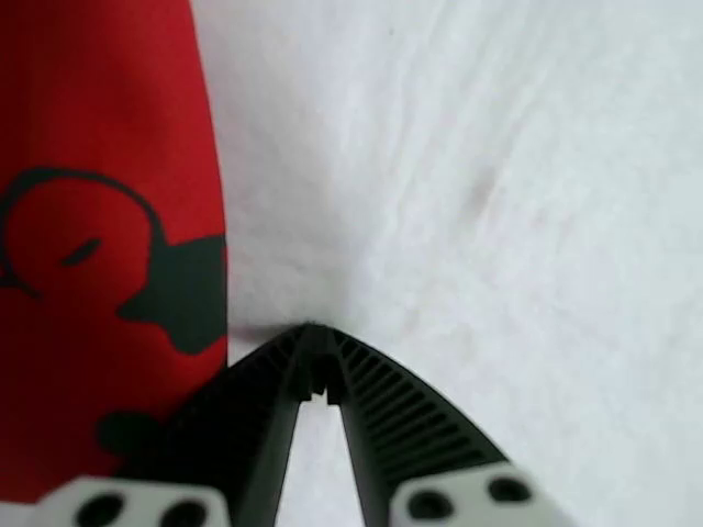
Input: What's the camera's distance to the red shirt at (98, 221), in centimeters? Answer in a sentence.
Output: The red shirt at (98, 221) is at a depth of 9.6 cm.
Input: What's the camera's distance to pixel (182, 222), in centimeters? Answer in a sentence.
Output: Pixel (182, 222) is at a depth of 10.2 cm.
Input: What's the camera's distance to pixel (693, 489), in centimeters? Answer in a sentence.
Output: Pixel (693, 489) is at a depth of 20.3 cm.
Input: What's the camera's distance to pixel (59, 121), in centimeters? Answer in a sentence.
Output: Pixel (59, 121) is at a depth of 9.3 cm.
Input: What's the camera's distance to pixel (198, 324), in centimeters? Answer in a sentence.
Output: Pixel (198, 324) is at a depth of 10.7 cm.
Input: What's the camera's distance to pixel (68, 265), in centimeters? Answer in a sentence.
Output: Pixel (68, 265) is at a depth of 9.8 cm.
